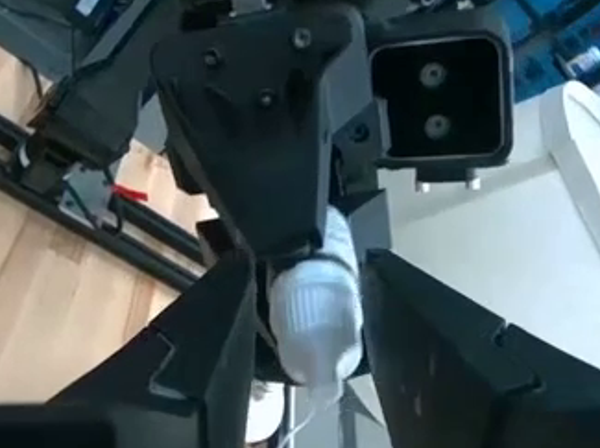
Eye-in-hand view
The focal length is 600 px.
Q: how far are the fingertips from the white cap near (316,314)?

About 0.6 cm.

